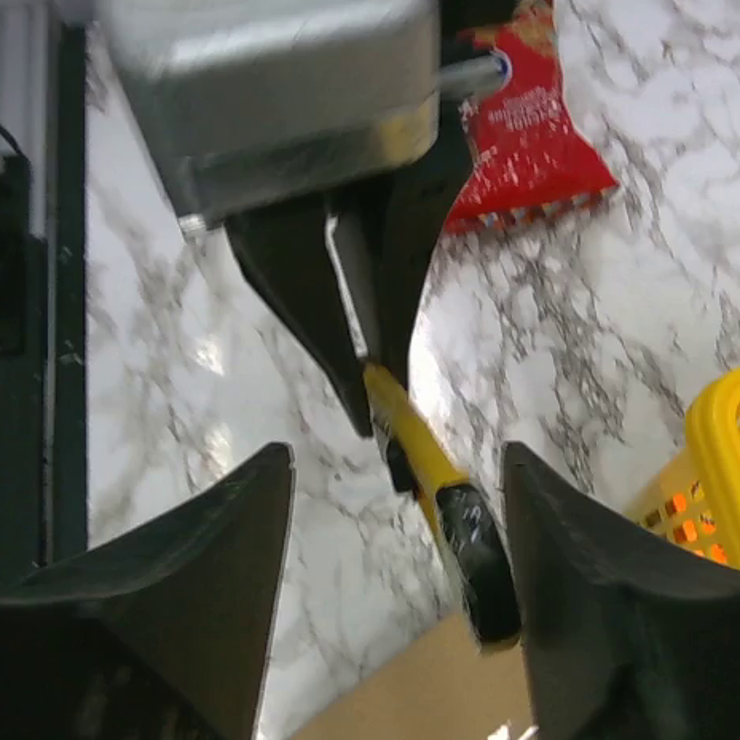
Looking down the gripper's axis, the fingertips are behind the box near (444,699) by 1.4 cm.
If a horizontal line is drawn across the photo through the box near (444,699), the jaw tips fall above it.
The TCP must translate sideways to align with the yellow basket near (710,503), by 12.6 cm right.
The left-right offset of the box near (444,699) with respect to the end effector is 2.0 cm right.
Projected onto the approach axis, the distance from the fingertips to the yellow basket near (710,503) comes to 4.4 cm.
